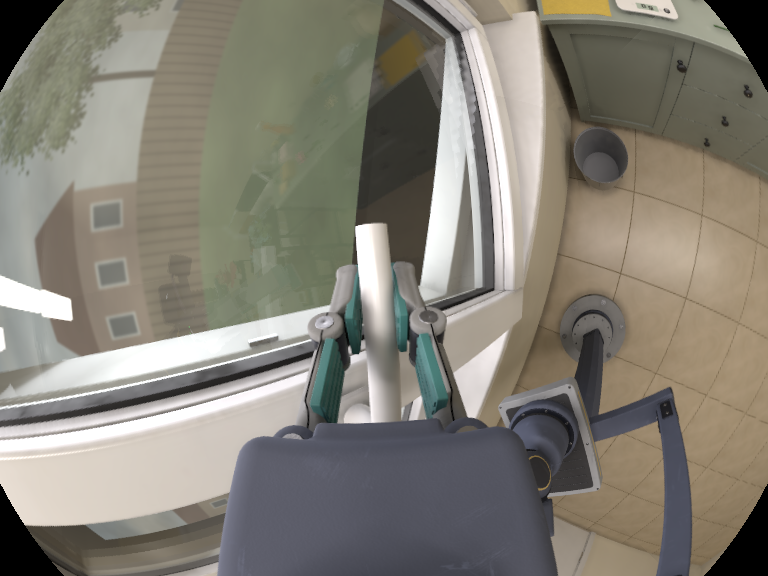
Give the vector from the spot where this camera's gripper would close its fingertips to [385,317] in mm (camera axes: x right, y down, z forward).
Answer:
(4, 9, -17)

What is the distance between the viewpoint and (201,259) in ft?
4.96

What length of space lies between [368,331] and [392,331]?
0.037 ft

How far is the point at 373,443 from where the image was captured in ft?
0.17

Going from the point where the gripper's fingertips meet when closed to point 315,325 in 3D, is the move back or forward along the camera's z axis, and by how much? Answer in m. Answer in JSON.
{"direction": "back", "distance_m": 0.036}

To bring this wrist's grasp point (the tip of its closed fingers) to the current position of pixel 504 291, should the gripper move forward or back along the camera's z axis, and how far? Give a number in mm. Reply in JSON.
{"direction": "forward", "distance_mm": 275}

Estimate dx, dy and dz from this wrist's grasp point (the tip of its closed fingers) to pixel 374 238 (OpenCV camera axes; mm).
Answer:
(-1, -27, -21)

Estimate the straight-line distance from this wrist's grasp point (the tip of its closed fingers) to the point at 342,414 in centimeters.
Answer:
8.3

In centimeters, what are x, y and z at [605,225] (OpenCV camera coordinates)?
(104.8, -29.6, 88.8)

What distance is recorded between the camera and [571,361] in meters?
1.09

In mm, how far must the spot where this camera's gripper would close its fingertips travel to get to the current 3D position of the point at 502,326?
298

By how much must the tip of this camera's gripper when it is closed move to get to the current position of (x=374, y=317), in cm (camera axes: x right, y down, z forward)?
(-0.1, 0.9, -1.8)

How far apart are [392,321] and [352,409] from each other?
74 millimetres

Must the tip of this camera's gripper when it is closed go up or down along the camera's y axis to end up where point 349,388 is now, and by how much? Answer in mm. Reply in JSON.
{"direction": "down", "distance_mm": 65}

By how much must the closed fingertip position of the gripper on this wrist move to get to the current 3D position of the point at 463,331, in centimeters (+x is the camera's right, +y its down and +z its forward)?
(9.1, 4.3, 13.8)

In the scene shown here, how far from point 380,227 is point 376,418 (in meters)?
0.10

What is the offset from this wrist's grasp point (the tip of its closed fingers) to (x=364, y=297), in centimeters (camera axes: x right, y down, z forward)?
(-0.5, 0.0, -1.6)

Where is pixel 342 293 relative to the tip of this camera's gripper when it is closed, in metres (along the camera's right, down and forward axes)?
(-0.015, -0.002, -0.018)

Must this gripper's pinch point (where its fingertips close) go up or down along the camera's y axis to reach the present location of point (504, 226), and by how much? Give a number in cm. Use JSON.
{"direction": "up", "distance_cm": 10.6}

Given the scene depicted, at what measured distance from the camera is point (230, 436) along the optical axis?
0.11 meters
